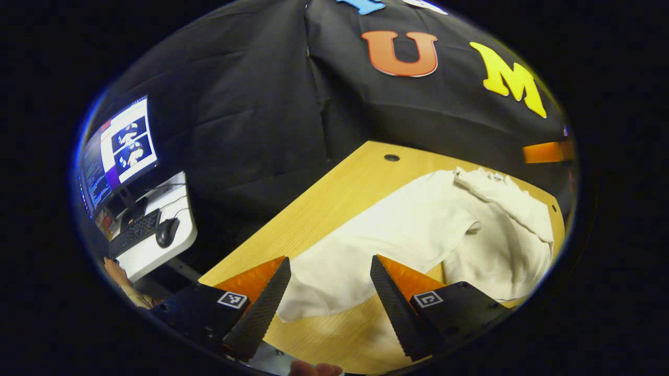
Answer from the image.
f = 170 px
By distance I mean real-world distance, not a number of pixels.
[INFO] d(the point at (330,120), the point at (358,143)): 0.186 m
[INFO] measured depth of the wooden bench seen at (334,193): 0.372 m
[INFO] the point at (456,172) compared to the point at (330,120), nearer: the point at (456,172)
